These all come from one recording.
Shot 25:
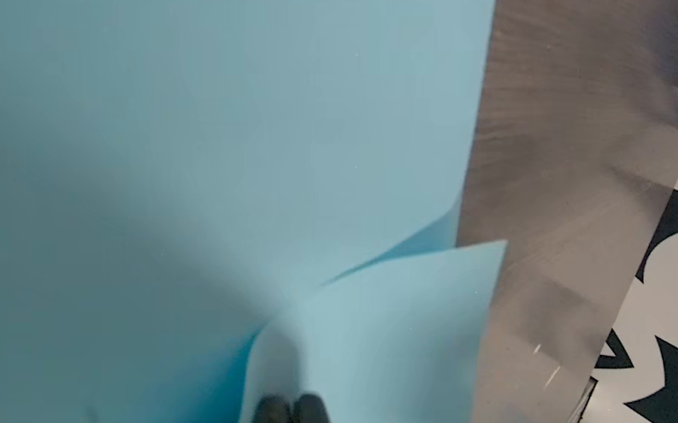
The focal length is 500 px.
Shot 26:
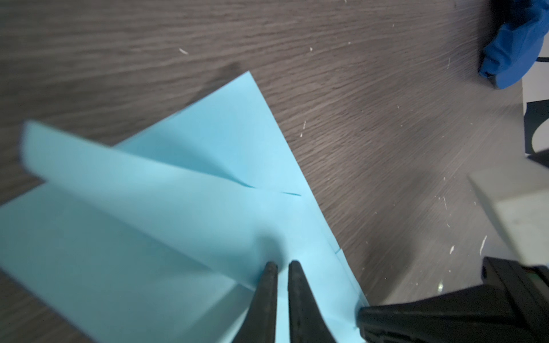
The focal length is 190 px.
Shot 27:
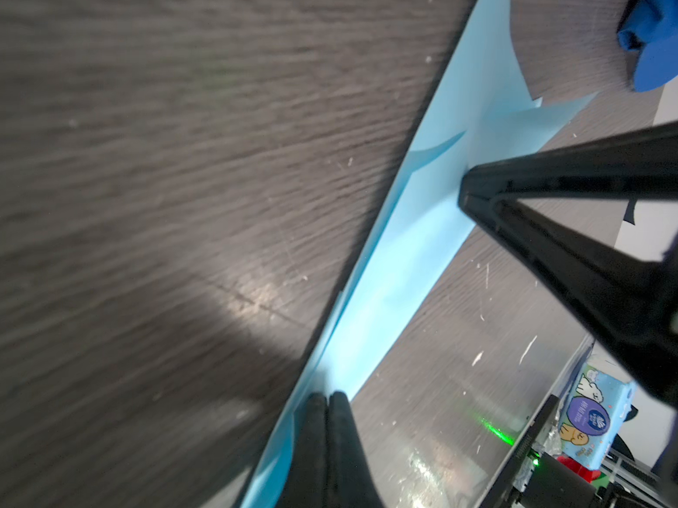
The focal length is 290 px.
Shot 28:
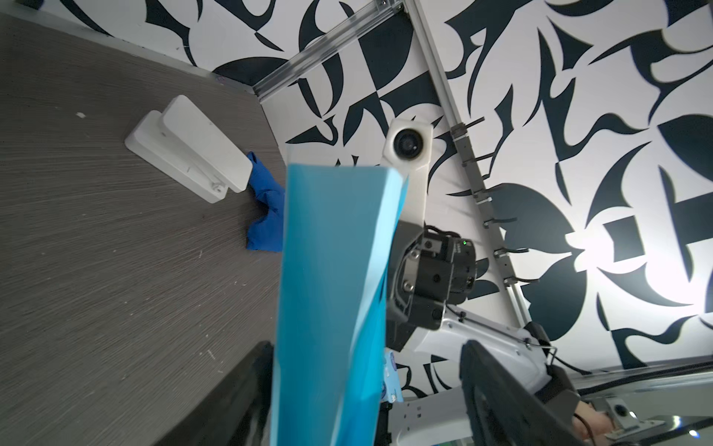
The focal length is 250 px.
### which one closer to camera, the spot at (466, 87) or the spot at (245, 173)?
the spot at (245, 173)

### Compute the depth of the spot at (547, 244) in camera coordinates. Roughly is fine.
62 centimetres

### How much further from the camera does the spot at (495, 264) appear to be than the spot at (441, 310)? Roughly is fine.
48 centimetres

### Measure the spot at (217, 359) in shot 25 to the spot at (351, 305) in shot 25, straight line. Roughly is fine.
3 centimetres

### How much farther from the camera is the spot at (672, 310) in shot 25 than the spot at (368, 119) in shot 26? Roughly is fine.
52 centimetres

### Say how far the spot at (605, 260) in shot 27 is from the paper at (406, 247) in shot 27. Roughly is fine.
6 centimetres

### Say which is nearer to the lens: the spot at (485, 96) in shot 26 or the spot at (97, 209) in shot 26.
the spot at (97, 209) in shot 26

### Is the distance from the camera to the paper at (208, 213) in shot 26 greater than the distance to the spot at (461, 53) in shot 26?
no

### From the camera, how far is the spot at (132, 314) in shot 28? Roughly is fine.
29 centimetres

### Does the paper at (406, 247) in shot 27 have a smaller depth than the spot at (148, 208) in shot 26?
no

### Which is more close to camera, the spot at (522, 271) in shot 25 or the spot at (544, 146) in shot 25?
the spot at (544, 146) in shot 25

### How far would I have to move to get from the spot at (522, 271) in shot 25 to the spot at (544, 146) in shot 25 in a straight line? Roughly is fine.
6 centimetres

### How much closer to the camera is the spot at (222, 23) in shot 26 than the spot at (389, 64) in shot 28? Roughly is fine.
55 centimetres

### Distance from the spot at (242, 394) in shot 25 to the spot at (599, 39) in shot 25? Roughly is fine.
16 centimetres

